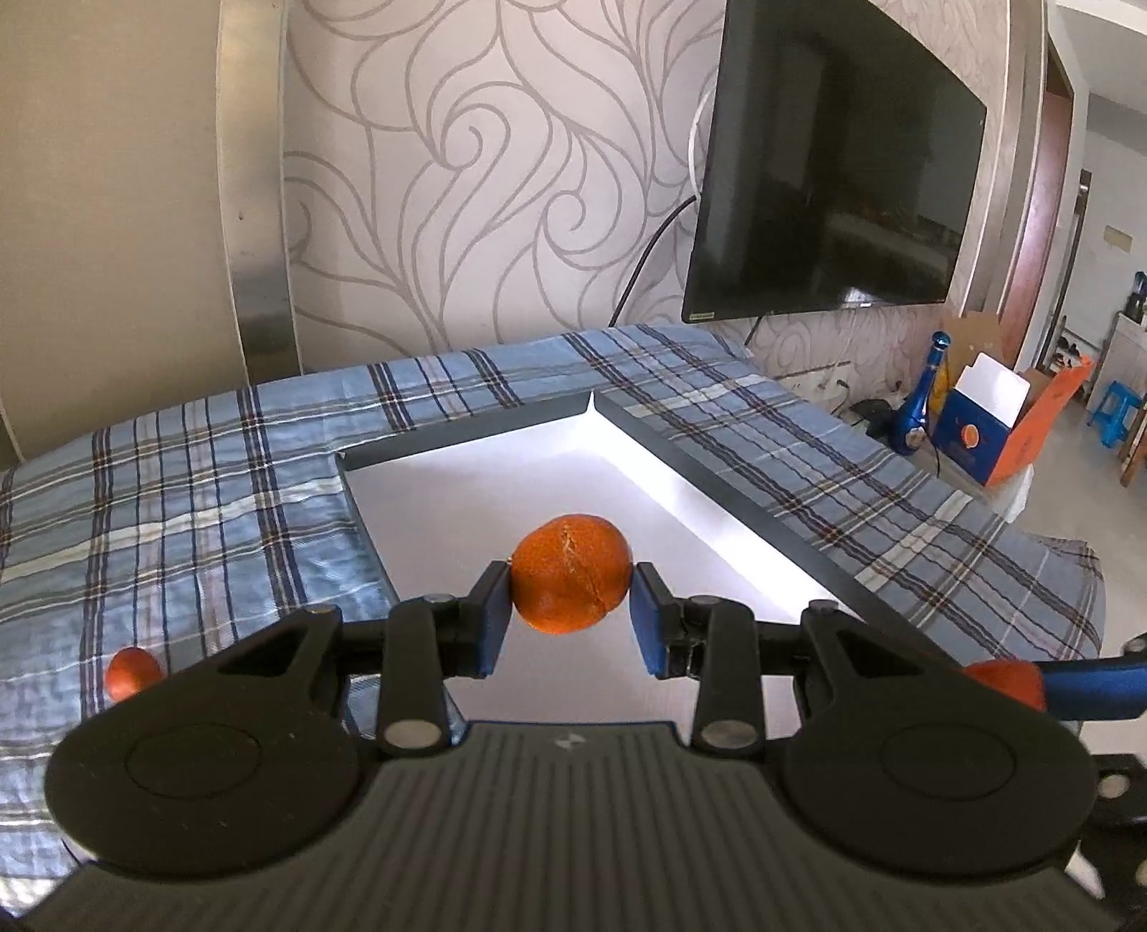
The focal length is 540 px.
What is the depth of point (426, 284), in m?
0.54
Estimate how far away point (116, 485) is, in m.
0.27
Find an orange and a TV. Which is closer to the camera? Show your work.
Orange: at (571, 568), depth ≈ 14.1 cm
TV: at (846, 140), depth ≈ 61.7 cm
Comparison: 14.1 < 61.7
Answer: orange
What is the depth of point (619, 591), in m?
0.14
